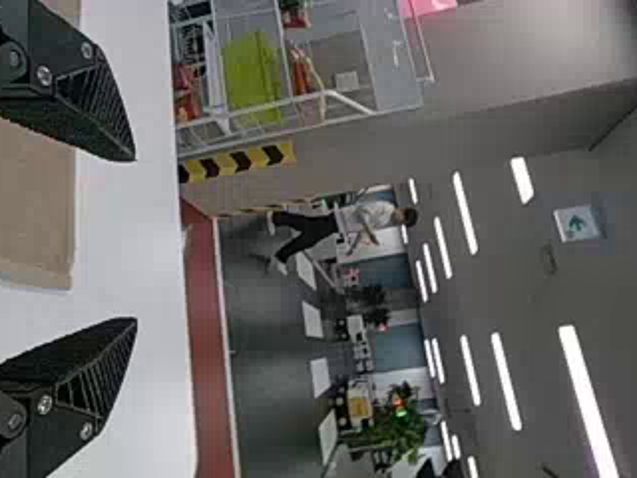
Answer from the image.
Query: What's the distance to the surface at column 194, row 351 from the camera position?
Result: about 2.67 meters
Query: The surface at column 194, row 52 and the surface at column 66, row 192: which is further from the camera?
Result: the surface at column 194, row 52
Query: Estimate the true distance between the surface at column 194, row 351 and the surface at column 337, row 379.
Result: about 7.41 meters
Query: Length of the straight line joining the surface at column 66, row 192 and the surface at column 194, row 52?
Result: about 2.54 meters
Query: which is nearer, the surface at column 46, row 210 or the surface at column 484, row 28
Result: the surface at column 46, row 210
